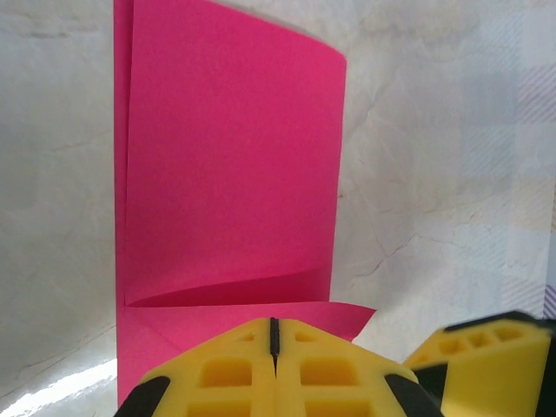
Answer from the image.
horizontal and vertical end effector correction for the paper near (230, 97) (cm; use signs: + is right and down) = -1.6, -5.5
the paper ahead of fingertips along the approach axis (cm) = 5.7
